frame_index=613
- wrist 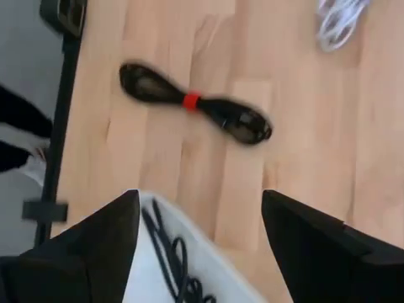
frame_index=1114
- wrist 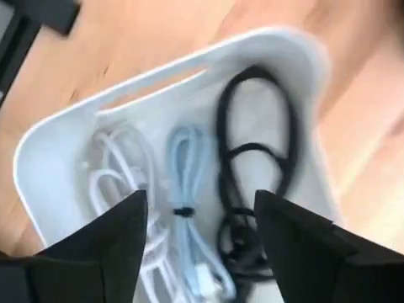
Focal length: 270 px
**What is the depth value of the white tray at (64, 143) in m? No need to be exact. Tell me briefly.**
The white tray at (64, 143) is at a depth of 0.18 meters.

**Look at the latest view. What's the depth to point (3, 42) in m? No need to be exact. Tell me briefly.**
The camera sees point (3, 42) at a depth of 0.17 meters.

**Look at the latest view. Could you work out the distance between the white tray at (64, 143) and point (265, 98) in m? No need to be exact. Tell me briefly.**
Straight-line distance, the white tray at (64, 143) to point (265, 98): 0.14 meters.

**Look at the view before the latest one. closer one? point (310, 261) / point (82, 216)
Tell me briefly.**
Comparing how far point (310, 261) and point (82, 216) are from the camera, the nearer is point (310, 261).

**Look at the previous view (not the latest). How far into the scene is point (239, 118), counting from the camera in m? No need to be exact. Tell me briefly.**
Point (239, 118) sits 0.30 meters from the camera.

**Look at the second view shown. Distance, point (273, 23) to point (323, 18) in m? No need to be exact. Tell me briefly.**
The distance separating point (273, 23) and point (323, 18) is roughly 0.03 meters.

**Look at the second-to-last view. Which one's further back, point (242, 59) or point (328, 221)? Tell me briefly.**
Between point (242, 59) and point (328, 221), the greater distance from the camera belongs to point (242, 59).

